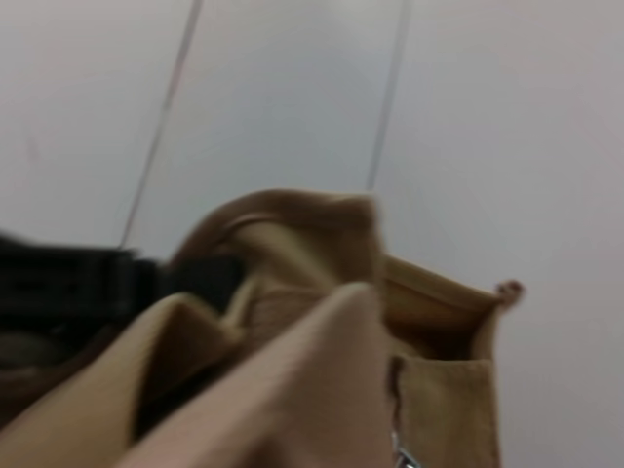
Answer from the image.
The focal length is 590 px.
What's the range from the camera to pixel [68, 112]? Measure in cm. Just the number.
65.9

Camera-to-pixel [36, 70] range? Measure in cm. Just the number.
65.4

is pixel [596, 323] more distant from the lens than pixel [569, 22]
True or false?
False.

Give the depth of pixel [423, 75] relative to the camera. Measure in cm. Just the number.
67.6

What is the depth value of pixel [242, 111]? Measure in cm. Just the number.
69.3

